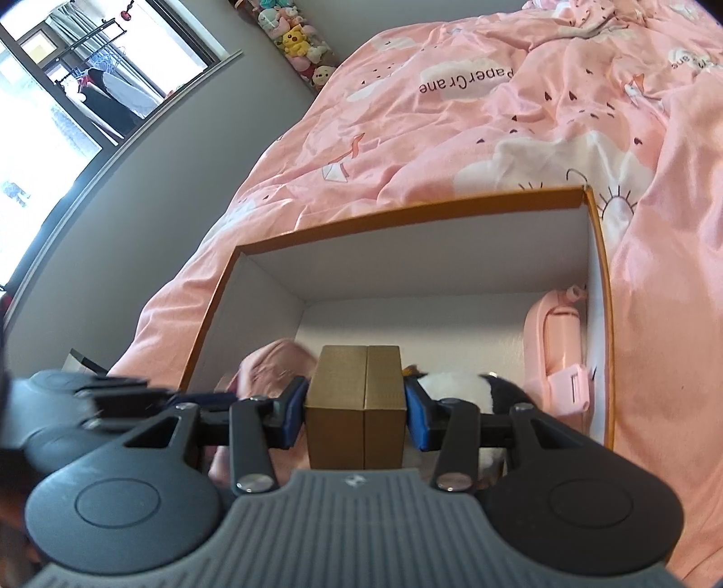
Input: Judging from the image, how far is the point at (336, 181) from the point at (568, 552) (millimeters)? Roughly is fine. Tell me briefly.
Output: My estimate is 524 mm.
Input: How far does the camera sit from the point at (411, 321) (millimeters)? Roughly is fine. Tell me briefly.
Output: Maybe 303 mm.
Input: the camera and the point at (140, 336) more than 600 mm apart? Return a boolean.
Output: False
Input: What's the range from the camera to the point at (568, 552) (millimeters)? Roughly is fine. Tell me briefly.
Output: The camera is 35 mm from the point at (568, 552).
